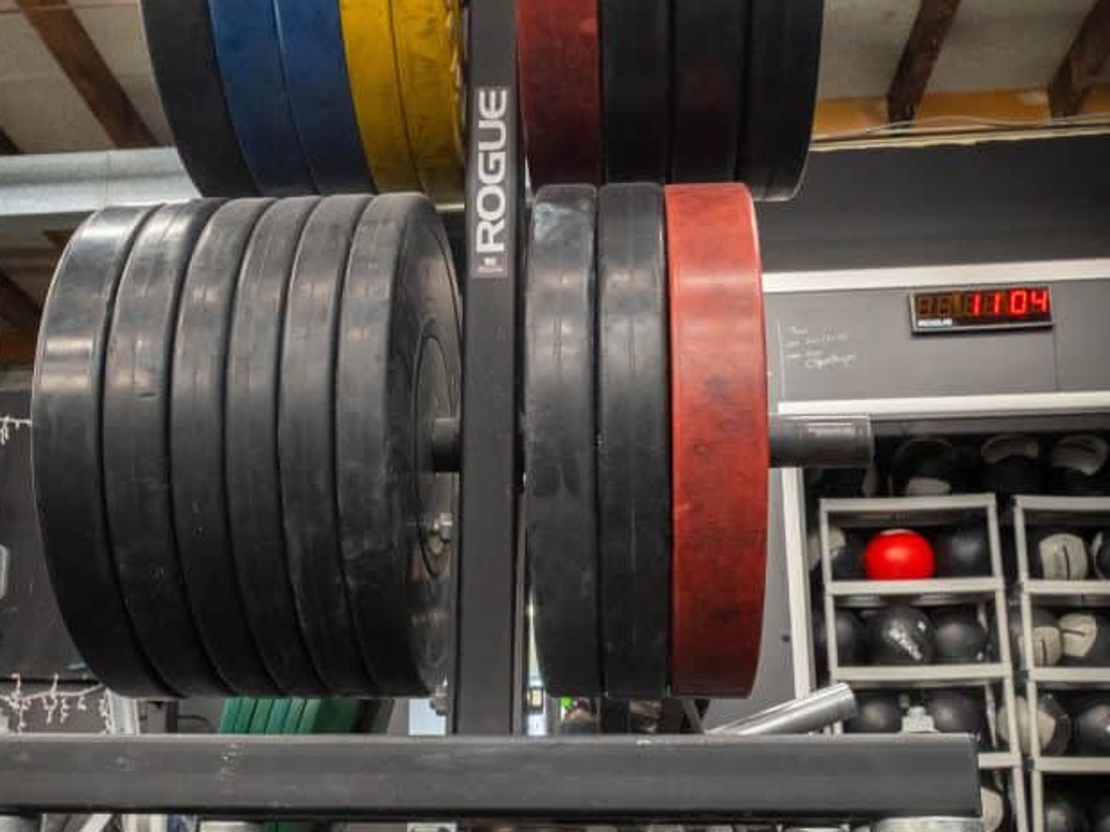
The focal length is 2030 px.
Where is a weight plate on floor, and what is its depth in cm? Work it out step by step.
Pixel: (633, 442)
Edges: (630, 185), (637, 694)
Size in the image = sqrt((637 - 630)^2 + (694 - 185)^2) = 509 px
Physical size: about 44.9 cm
Distance = focal length * physical size / size in the image = 2030 * 44.9 / 509 = 179.1 cm
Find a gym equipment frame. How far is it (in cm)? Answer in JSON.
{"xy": [488, 553], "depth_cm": 188.2}
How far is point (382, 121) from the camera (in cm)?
196.4
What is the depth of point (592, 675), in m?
1.82
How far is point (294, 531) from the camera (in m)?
1.80
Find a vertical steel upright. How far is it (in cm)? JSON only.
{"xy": [488, 194], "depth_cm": 196.7}
